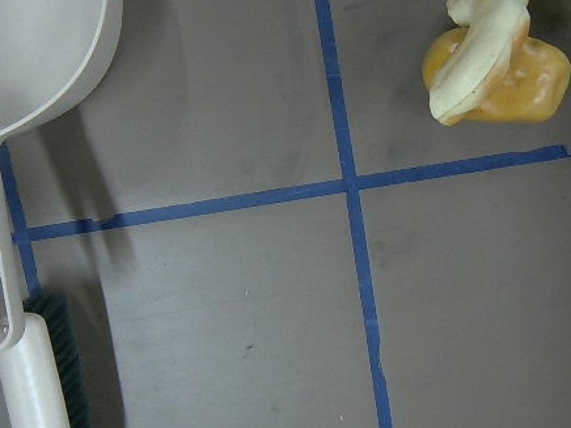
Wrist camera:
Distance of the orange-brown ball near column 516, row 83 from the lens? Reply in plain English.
36.2 centimetres or so.
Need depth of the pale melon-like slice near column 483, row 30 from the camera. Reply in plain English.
It's about 33.4 centimetres away.
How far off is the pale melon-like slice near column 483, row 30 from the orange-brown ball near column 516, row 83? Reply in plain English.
They're about 4.7 centimetres apart.
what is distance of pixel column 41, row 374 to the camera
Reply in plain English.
Maybe 40.7 centimetres.
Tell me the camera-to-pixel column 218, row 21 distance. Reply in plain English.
Approximately 42.6 centimetres.
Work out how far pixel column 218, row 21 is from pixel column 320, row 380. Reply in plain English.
About 26.8 centimetres, straight-line.
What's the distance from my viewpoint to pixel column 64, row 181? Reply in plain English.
That's 45.1 centimetres.
